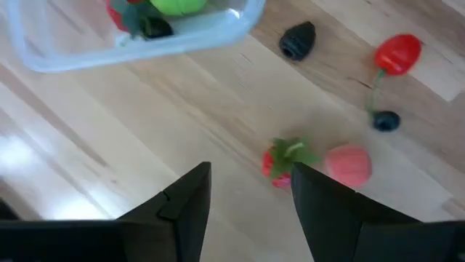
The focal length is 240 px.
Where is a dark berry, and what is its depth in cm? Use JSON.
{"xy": [298, 39], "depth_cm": 15.5}
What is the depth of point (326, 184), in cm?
8.1
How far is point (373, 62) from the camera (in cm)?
16.0
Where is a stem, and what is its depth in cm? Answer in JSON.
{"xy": [298, 145], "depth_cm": 17.3}
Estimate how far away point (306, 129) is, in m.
0.177
